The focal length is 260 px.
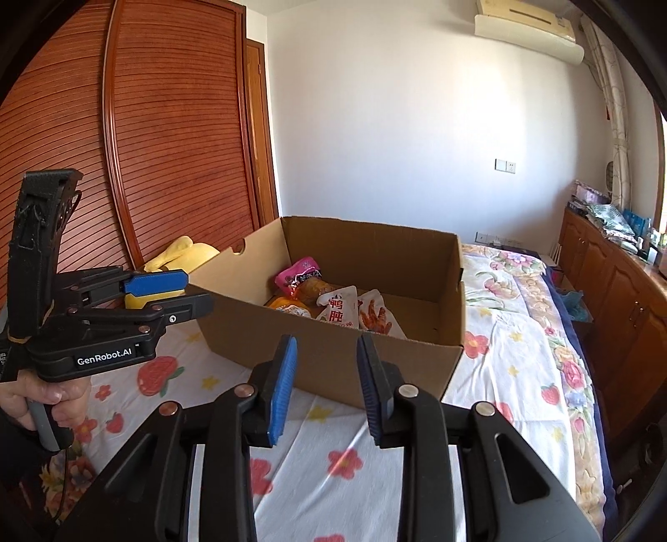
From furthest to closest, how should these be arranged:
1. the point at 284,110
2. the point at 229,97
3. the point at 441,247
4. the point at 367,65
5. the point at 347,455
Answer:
1. the point at 284,110
2. the point at 367,65
3. the point at 229,97
4. the point at 441,247
5. the point at 347,455

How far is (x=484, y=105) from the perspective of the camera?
3.703ft

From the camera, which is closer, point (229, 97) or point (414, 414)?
point (414, 414)

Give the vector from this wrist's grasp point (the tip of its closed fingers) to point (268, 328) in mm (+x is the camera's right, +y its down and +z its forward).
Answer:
(-52, 6, 84)

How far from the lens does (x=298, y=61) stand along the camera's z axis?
4.688 feet

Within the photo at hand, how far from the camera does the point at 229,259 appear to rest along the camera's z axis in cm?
32.0

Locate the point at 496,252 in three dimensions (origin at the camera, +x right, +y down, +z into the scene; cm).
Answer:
(78.7, -12.3, 100.7)

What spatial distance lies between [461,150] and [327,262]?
1529 mm

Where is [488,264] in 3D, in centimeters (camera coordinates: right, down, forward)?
(68.7, -6.1, 94.2)

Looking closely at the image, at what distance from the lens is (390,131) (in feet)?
4.933

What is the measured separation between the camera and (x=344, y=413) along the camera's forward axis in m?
0.225

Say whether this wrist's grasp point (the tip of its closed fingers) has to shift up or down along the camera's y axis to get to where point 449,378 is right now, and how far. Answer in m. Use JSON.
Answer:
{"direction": "down", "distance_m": 0.036}

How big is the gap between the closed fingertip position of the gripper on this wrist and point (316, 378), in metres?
0.115

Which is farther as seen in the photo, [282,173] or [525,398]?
[282,173]

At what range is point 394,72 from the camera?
1.259 metres

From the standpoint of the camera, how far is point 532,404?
0.612ft

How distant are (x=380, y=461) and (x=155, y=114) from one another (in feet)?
3.281

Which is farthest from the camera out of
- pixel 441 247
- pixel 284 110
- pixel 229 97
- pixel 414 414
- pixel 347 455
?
pixel 284 110

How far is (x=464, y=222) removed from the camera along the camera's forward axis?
5.254 feet

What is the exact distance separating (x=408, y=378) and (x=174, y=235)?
0.879 m

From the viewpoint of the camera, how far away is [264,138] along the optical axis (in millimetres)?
1750

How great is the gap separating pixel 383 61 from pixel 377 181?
2.997 ft

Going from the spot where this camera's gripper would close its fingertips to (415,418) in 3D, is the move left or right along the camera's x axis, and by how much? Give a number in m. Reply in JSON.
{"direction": "right", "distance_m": 0.024}

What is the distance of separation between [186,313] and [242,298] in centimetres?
20.5

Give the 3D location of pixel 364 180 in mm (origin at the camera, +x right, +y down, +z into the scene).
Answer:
(265, -720, 1769)

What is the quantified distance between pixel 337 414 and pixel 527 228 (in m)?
1.885

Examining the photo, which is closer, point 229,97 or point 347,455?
point 347,455
